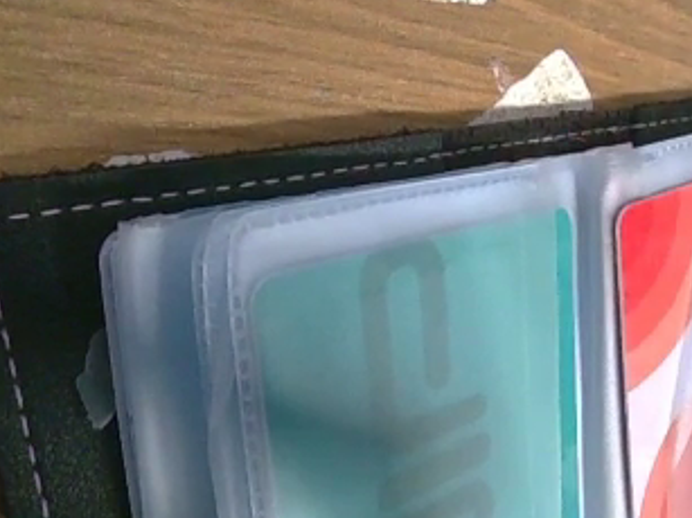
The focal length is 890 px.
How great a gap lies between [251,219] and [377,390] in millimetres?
24

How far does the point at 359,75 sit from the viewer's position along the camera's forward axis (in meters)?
0.110

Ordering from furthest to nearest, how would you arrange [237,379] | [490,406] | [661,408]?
[661,408], [490,406], [237,379]

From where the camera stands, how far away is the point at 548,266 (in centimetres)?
11.5

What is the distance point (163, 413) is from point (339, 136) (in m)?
0.041

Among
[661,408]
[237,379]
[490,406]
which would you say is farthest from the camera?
[661,408]

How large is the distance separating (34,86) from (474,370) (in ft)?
0.190

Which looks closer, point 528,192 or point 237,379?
point 237,379

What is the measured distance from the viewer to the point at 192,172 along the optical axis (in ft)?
0.311

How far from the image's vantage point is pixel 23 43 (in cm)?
8.7

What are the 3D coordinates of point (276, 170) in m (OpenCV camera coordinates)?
(-0.008, -0.010, 0.101)

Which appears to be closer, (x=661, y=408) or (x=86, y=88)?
(x=86, y=88)

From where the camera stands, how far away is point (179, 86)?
0.317ft

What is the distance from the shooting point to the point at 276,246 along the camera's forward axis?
0.087m

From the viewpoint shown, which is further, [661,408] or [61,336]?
[661,408]

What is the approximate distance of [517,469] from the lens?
114 millimetres

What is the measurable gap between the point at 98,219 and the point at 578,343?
0.067 meters

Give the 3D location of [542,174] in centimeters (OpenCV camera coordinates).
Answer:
(2.5, -1.1, 11.5)

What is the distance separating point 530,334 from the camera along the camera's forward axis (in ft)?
0.373

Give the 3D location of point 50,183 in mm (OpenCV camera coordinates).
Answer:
(-28, -7, 87)

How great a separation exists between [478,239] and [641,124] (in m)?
0.048

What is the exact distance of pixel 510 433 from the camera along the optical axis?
11.3 centimetres

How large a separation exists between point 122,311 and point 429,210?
0.117ft
